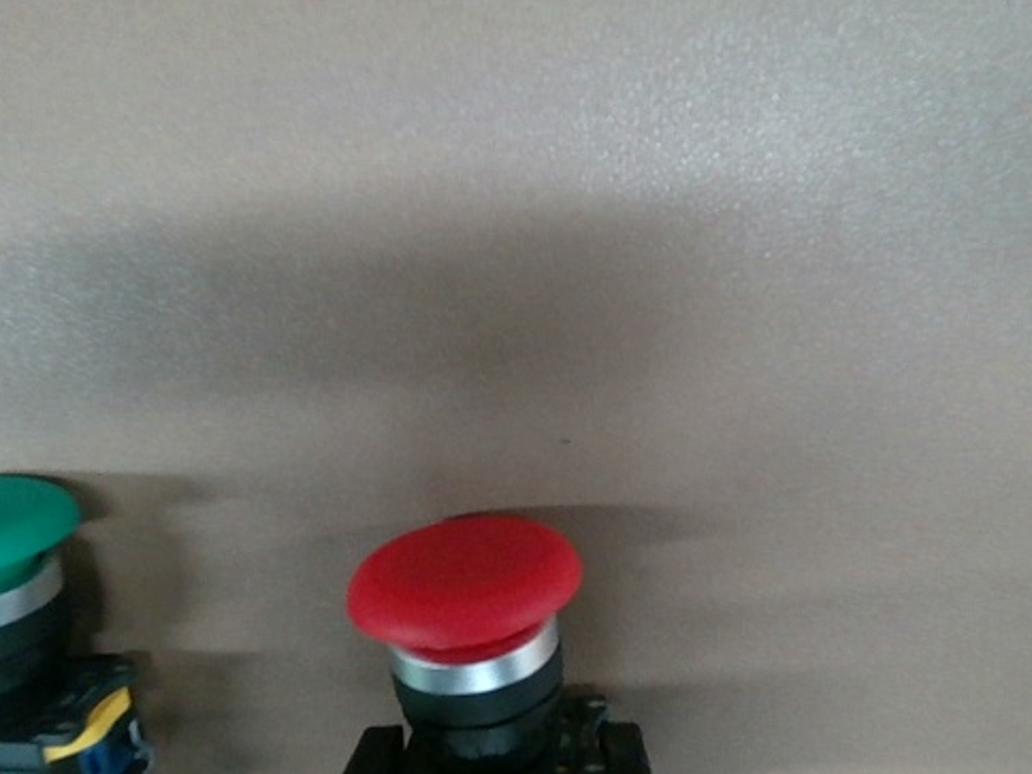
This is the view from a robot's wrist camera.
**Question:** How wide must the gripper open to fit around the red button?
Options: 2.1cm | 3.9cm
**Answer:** 3.9cm

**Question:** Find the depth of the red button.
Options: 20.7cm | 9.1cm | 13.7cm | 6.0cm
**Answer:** 13.7cm

